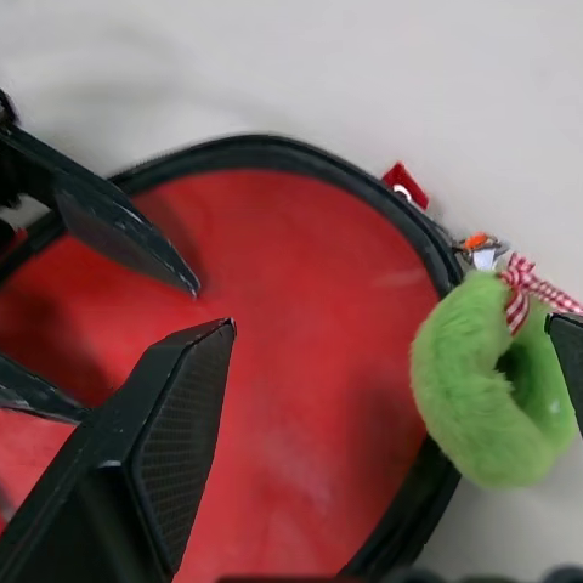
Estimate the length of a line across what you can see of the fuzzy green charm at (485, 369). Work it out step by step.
Real span ≈ 5.1 cm
Opposite edges: (463, 283), (515, 486)
Span in pixels = √((515 - 463)² + (486 - 283)²) = 210 px
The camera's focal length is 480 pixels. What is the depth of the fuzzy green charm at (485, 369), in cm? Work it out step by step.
Distance from the camera = focal length × real span / span in pixels = 480 × 5.1 / 210 = 11.7 cm
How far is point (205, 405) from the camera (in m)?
0.084
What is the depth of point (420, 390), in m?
0.119
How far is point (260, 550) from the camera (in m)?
0.129
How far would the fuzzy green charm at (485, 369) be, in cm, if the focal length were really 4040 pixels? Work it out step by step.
Distance from the camera = focal length × real span / span in pixels = 4040 × 5.1 / 210 = 98.1 cm
